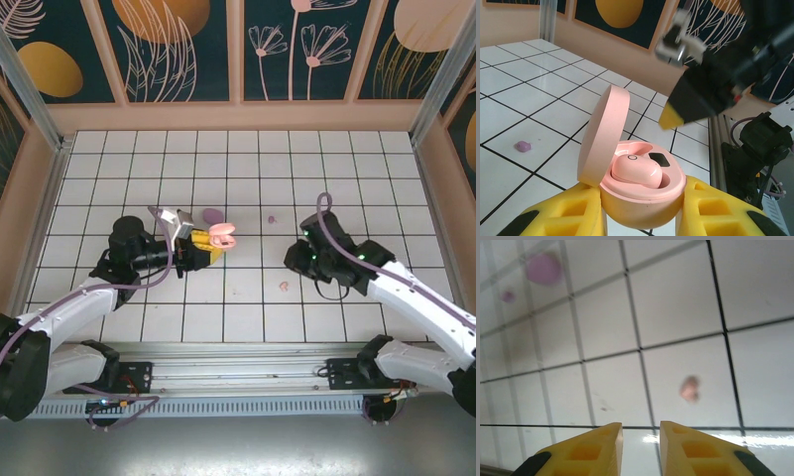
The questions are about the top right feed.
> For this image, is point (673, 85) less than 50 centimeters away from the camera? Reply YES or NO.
NO
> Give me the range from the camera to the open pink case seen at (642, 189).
That's 7.3 centimeters.
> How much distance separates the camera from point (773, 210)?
I'd say 40.6 centimeters.
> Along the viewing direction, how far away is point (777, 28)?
Somewhere near 20.0 centimeters.
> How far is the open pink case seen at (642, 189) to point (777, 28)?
Straight line: 22.7 centimeters.
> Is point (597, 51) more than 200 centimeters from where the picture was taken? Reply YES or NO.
NO
